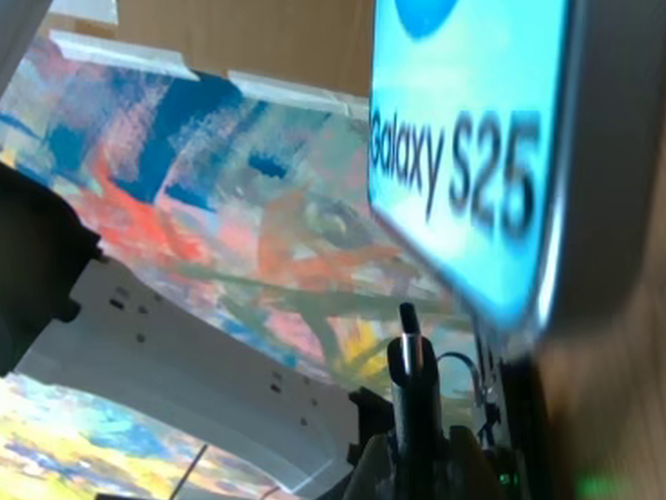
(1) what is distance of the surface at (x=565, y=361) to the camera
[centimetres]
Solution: 42.4 centimeters
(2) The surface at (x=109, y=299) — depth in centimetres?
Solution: 34.7 centimeters
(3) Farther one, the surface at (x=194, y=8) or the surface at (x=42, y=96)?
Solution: The surface at (x=42, y=96)
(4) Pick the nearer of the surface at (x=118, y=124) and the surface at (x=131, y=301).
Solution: The surface at (x=131, y=301)
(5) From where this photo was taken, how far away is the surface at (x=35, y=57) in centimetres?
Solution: 87.4 centimeters
